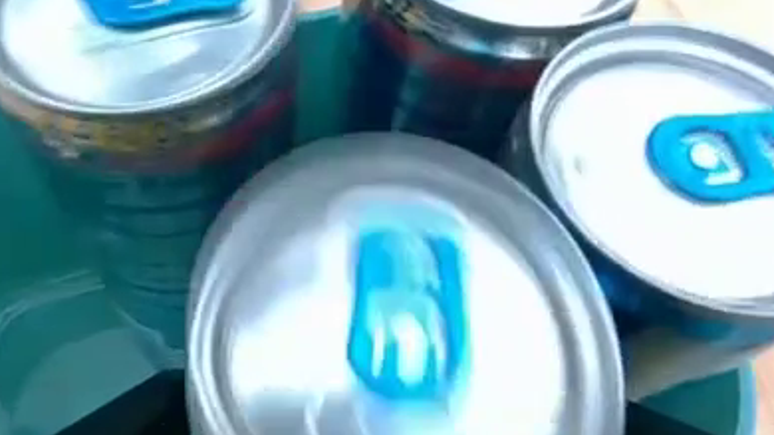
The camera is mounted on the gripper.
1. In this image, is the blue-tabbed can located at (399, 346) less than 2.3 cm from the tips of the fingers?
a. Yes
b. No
b
